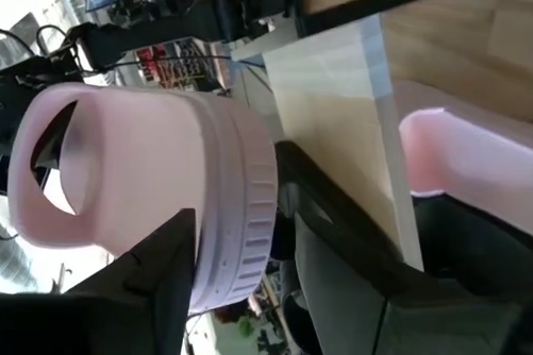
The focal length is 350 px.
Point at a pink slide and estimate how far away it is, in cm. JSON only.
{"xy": [480, 154], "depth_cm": 28.7}
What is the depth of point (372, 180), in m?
0.22
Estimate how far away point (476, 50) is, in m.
0.29
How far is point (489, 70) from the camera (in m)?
0.28
